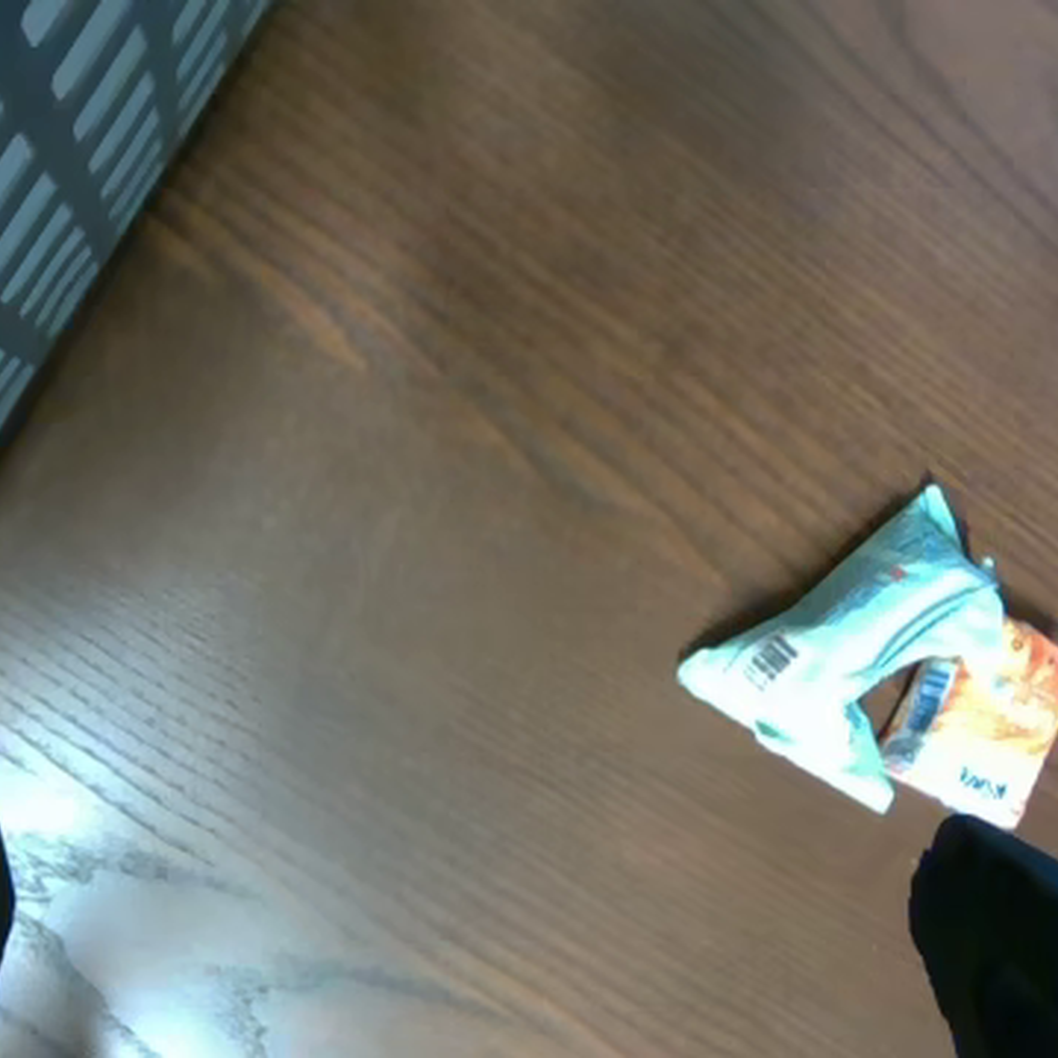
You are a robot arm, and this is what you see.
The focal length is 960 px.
How wide is the orange packet where the fingers would close on it? Use cm.
=> 5.5 centimeters
Tell me how far into the scene the orange packet sits, measured from the camera. Use cm.
=> 36.2 centimeters
